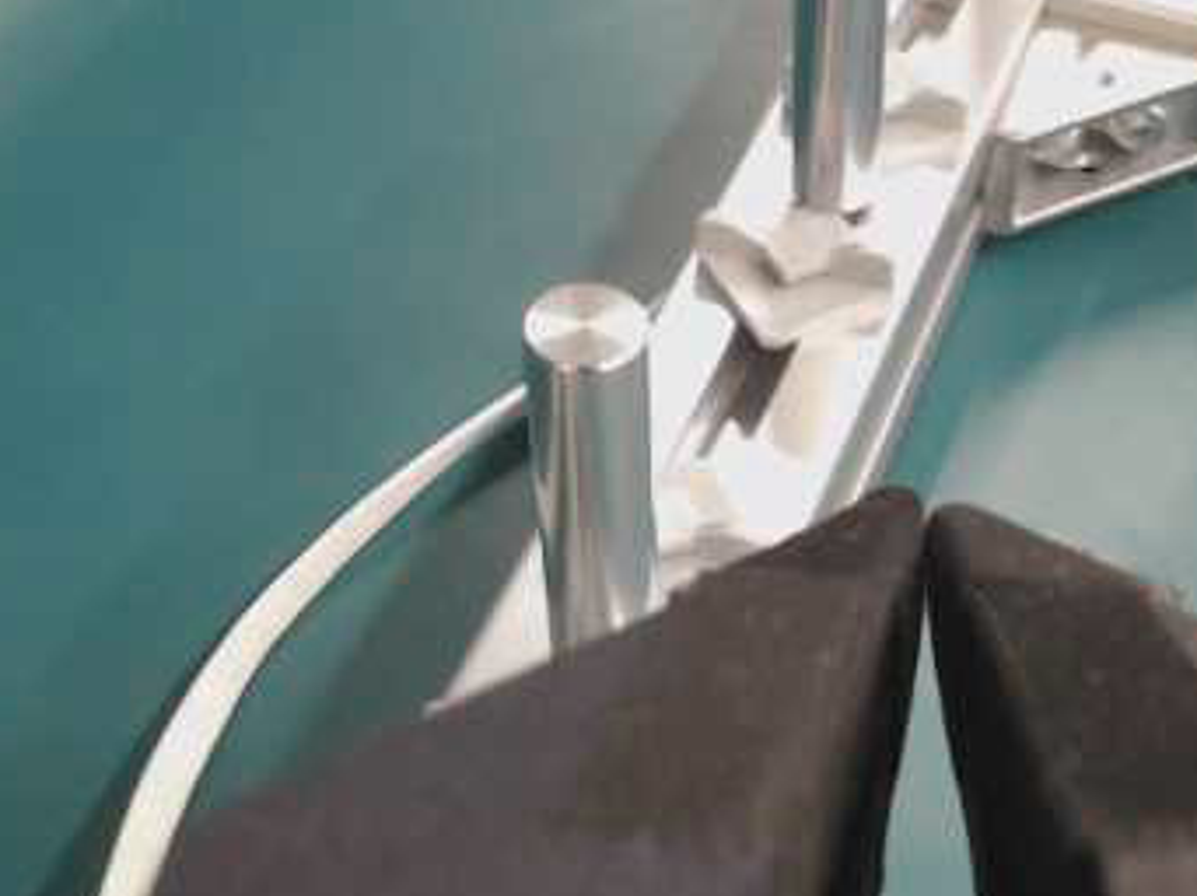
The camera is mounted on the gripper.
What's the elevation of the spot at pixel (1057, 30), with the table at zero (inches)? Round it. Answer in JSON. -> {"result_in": 1}
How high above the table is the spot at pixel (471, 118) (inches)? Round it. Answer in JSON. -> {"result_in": 0}
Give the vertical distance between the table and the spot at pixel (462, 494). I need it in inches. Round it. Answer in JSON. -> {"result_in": 0}
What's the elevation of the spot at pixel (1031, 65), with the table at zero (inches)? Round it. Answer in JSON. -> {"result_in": 1}
